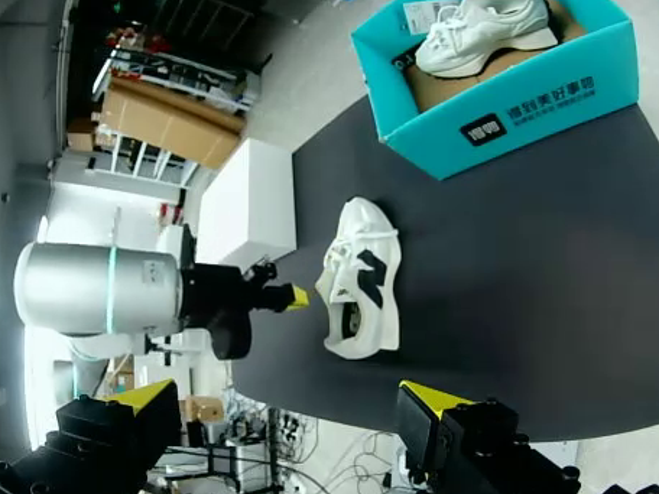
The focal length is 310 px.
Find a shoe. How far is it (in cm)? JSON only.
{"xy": [353, 285], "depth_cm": 47.2}
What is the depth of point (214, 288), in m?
0.352
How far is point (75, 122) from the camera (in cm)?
344.8
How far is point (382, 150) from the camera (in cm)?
55.9
